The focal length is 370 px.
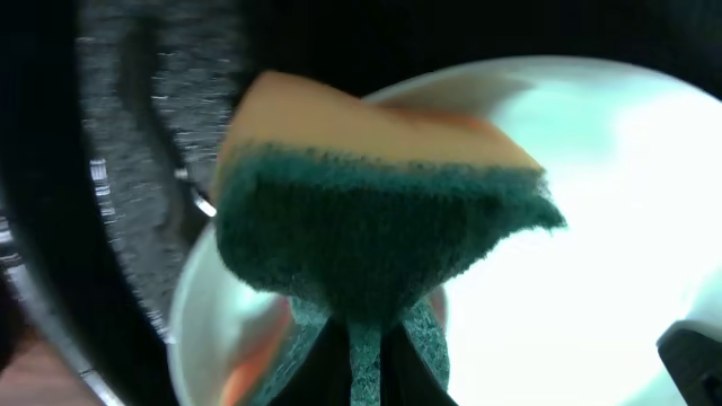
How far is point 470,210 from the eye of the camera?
0.069 metres

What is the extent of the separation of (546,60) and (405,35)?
3.5cm

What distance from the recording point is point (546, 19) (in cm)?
8.8

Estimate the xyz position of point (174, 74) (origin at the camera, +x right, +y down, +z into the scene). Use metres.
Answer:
(-0.045, -0.031, 0.087)

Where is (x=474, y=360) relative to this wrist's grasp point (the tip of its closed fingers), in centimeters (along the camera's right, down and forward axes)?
(4.3, 2.5, 4.2)

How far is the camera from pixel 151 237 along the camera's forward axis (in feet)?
0.348

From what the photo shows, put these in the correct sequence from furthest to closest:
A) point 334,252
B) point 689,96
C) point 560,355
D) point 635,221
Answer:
point 560,355
point 635,221
point 689,96
point 334,252

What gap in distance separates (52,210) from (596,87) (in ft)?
0.464

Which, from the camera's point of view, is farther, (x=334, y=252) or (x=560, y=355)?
(x=560, y=355)

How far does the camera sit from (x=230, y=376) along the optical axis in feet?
0.414

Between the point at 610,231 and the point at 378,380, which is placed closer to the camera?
the point at 378,380

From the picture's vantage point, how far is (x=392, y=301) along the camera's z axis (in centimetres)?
7.8

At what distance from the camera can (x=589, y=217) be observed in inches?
4.41

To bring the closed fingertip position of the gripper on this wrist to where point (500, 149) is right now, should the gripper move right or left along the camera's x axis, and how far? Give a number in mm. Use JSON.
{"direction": "right", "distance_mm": 30}

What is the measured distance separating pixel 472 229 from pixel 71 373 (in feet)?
0.409

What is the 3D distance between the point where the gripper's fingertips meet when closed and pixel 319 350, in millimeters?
26

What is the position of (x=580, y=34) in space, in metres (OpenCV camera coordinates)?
(0.054, -0.042, 0.090)

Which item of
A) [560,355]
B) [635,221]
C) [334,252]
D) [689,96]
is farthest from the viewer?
[560,355]

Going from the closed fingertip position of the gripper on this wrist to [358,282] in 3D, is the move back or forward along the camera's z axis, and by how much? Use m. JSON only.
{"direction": "back", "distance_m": 0.019}

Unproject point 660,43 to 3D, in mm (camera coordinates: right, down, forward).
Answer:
(75, -41, 92)

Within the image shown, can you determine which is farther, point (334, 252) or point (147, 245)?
point (147, 245)

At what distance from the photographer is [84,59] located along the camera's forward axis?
0.274 feet

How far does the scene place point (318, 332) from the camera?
9.0 centimetres

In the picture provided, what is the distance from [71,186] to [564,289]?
0.151 meters

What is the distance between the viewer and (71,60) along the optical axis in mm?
83

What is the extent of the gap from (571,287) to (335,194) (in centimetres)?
10.0

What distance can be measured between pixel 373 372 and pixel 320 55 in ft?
0.251
